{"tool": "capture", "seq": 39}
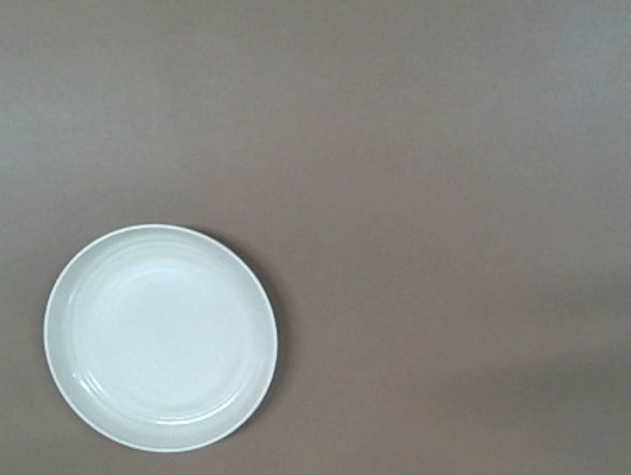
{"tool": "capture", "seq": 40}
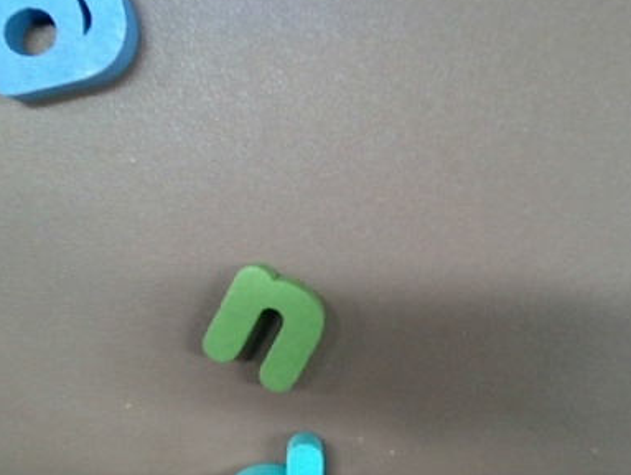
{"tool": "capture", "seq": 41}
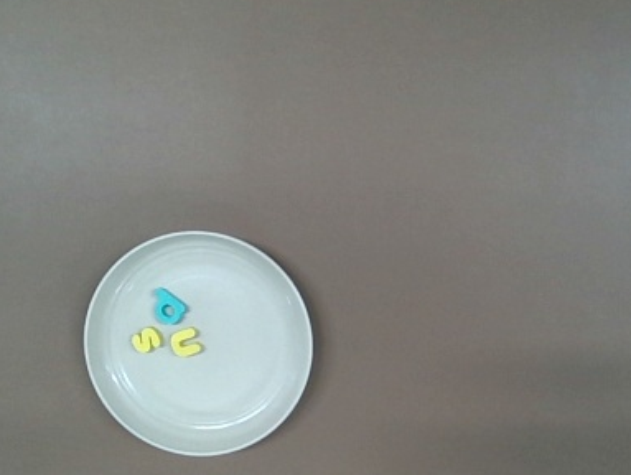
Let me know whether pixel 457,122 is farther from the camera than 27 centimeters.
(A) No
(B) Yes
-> B
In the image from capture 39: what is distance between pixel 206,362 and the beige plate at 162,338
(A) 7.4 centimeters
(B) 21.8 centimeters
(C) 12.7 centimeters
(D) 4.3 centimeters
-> D
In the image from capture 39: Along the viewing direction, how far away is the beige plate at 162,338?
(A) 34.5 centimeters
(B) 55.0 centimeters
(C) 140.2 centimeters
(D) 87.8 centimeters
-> B
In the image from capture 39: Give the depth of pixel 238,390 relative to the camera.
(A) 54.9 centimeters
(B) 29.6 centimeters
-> A
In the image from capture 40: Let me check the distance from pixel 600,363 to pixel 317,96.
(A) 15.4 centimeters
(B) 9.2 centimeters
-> B
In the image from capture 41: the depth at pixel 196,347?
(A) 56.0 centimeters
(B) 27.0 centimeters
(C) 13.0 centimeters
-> A
